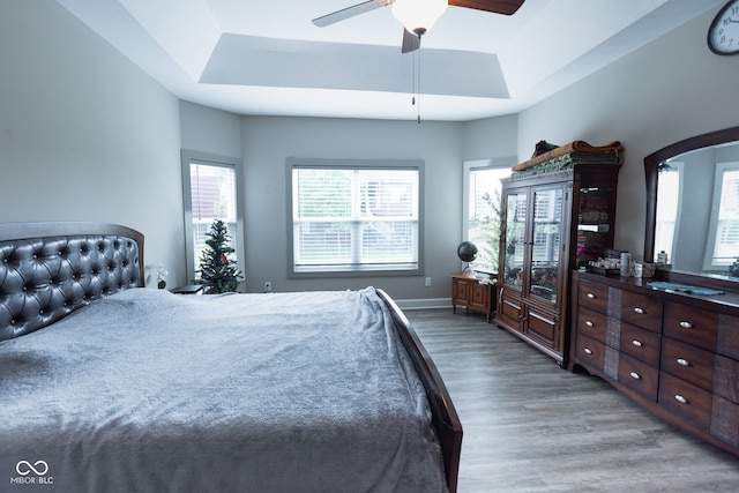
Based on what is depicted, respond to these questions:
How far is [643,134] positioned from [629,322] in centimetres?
151

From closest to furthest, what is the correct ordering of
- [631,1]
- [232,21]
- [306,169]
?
[631,1]
[232,21]
[306,169]

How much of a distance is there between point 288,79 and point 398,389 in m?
3.11

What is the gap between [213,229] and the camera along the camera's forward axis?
350 centimetres

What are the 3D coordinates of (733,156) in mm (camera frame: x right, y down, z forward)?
(2279, -563, 1985)

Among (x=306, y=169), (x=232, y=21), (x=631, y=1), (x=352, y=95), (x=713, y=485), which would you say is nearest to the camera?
(x=713, y=485)

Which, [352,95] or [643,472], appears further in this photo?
[352,95]

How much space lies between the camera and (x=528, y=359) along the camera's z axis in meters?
2.99

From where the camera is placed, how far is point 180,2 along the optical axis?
2314 millimetres

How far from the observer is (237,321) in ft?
6.37

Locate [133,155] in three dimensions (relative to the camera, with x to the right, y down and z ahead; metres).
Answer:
(-1.96, -0.76, 2.64)

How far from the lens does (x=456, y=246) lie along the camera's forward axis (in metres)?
4.55

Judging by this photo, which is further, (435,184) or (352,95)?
(435,184)

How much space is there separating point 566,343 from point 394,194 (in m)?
2.68

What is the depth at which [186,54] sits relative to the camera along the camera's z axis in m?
2.70

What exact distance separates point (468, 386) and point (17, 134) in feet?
10.7

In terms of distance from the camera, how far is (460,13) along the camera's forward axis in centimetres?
261

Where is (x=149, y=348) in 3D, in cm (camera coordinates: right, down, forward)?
(-106, 49, 153)

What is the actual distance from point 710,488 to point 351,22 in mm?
3818

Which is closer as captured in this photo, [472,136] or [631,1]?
[631,1]

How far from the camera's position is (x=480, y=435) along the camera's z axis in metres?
1.96

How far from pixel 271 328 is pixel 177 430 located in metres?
0.88

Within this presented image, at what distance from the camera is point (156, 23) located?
7.47 feet
